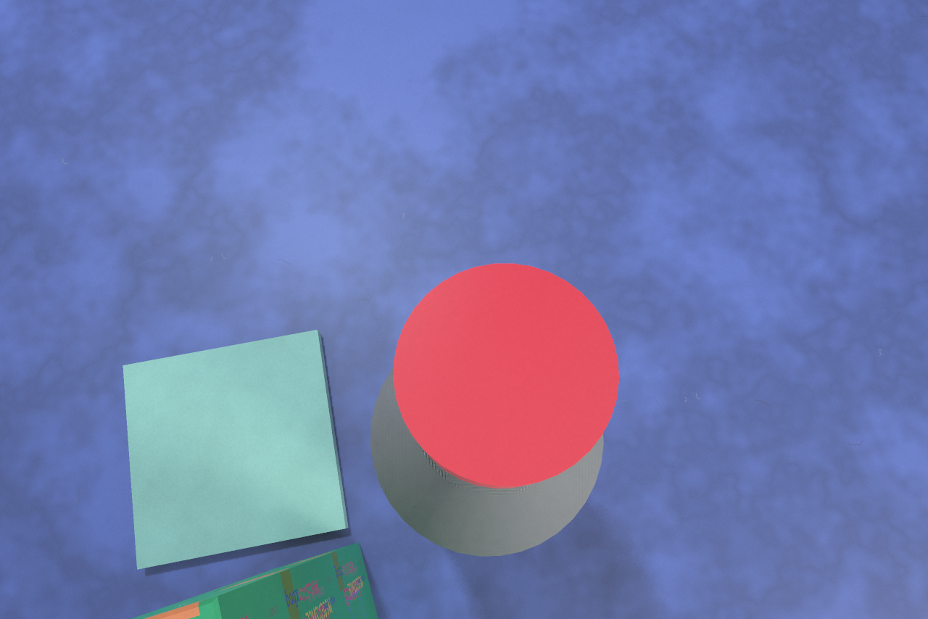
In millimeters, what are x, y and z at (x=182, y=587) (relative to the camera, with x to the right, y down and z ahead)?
(-119, 118, 306)

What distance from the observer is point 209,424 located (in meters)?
0.317

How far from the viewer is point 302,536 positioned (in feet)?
0.999

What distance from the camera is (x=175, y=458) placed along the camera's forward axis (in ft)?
1.027

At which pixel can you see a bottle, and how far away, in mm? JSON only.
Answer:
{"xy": [495, 409], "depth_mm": 95}

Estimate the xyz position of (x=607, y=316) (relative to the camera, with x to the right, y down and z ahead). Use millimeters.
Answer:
(67, 3, 336)

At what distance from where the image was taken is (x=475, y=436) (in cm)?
9.4

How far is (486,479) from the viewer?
0.303ft

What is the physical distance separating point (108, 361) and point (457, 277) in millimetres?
284

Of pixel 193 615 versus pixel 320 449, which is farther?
pixel 320 449

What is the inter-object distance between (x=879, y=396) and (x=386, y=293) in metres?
0.229

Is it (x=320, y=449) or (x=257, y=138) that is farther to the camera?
(x=257, y=138)

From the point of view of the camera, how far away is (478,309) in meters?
0.098

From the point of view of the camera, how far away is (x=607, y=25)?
0.376 metres

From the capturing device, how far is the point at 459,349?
97 mm

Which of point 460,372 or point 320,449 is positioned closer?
point 460,372

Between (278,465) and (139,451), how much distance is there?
0.061 meters

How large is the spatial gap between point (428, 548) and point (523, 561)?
41 mm
